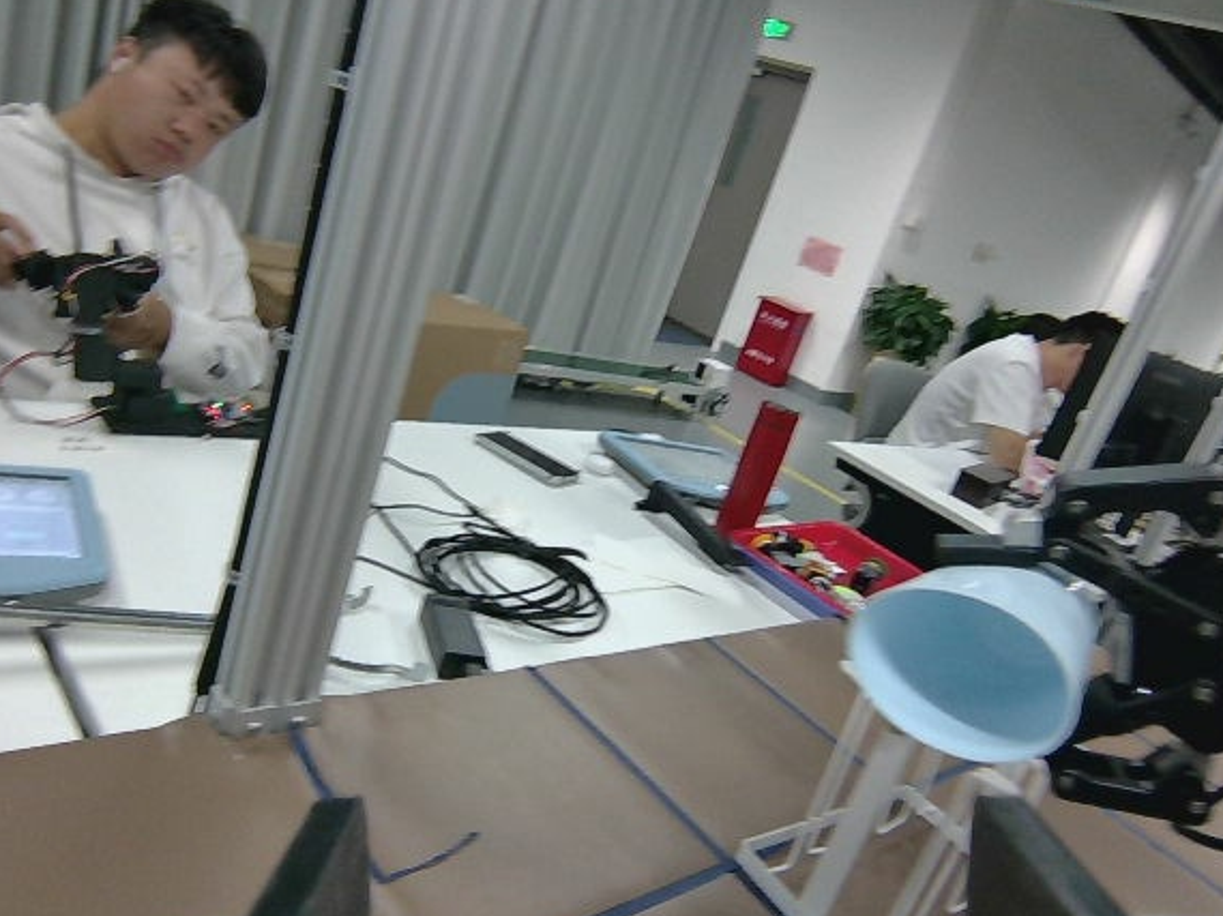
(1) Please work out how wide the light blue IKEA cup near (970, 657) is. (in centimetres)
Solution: roughly 9.8 centimetres
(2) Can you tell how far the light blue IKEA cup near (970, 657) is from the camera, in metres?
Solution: roughly 0.426 metres
